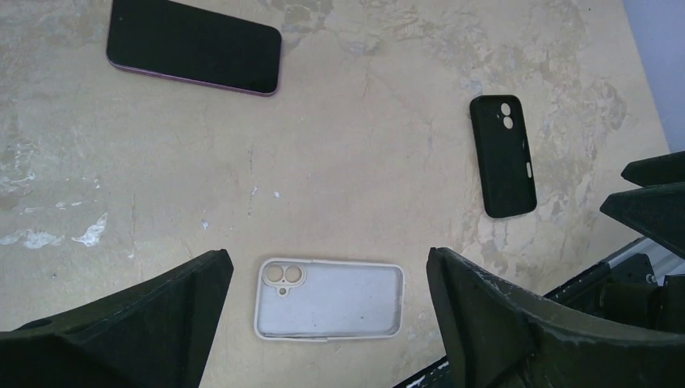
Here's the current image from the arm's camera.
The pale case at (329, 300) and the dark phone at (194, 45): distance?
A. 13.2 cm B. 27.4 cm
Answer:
B.
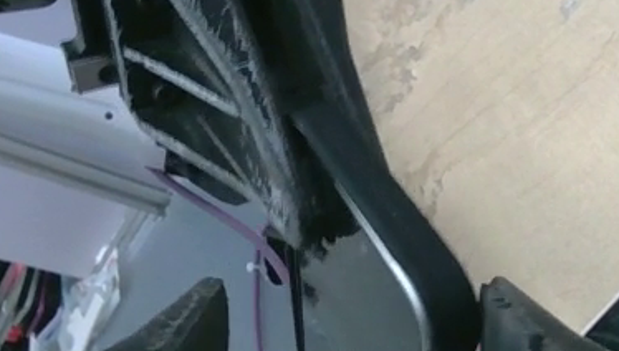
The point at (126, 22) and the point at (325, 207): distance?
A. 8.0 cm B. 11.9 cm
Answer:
A.
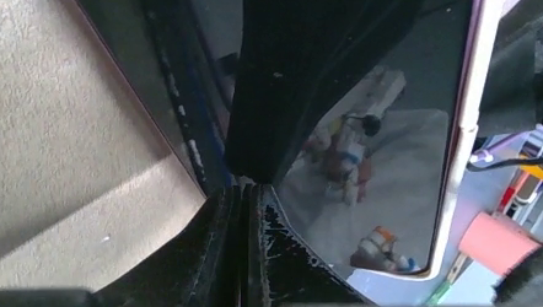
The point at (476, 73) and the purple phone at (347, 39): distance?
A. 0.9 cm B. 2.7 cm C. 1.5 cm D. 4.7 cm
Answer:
B.
